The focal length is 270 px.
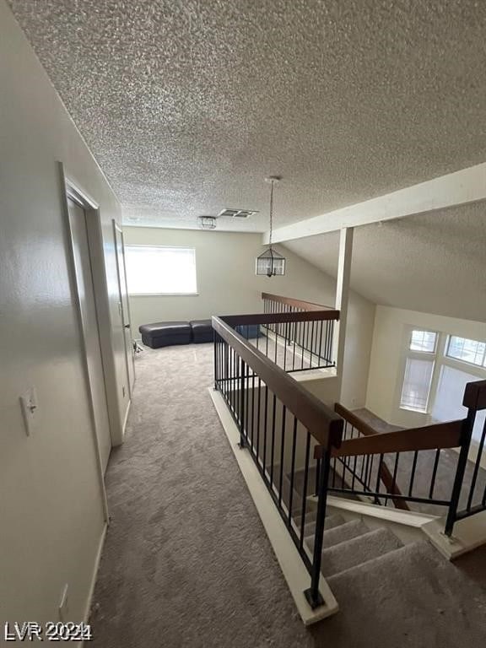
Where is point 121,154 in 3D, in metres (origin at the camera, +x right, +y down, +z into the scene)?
(-0.94, -1.32, 2.08)

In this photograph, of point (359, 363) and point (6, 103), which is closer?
point (6, 103)

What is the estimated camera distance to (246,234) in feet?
20.0

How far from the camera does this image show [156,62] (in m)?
1.11

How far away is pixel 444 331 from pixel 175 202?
5.33 meters

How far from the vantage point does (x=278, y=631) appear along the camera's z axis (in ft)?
3.78

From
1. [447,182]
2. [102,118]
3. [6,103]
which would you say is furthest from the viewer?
[447,182]

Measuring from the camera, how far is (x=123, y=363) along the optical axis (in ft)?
9.72

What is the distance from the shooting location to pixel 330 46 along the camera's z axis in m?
1.02

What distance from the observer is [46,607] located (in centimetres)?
91

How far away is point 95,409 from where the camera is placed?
1.93 meters

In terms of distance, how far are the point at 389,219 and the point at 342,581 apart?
3186 millimetres

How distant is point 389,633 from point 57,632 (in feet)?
4.29

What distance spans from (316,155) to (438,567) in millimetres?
2667

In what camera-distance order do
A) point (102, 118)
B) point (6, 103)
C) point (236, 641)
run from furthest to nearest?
point (102, 118)
point (236, 641)
point (6, 103)

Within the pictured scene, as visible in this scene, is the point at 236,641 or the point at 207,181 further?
the point at 207,181

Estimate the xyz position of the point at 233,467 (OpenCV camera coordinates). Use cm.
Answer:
(-8, 114, 214)

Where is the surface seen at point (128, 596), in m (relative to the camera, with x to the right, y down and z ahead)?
(-0.56, 1.33, 1.31)

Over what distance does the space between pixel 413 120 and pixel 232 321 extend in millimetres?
2342

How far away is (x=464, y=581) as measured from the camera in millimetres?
1327

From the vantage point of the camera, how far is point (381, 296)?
5941mm

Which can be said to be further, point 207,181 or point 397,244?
point 397,244

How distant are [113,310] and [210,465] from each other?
1.65m
